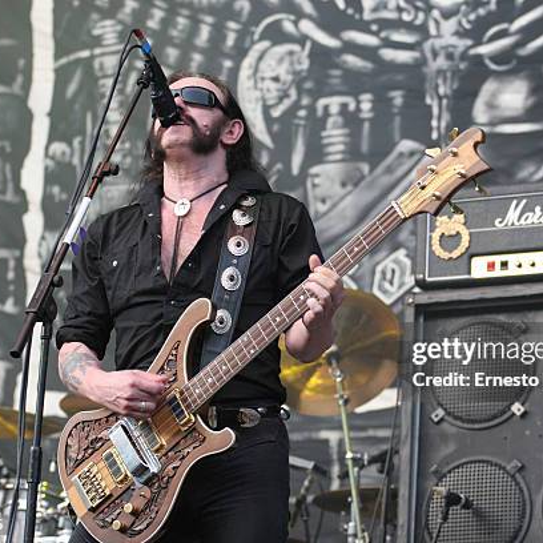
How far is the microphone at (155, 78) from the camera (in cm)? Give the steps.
Edges: (137, 28), (170, 126)
Actual size across the line of sight ≈ 27.6 cm
Apparent size = √((170 − 137)² + (126 − 28)²) = 103 px
Focal length ≈ 2430 px
Distance from the camera = focal length × actual size / apparent size = 2430 × 27.6 / 103 = 651.1 cm
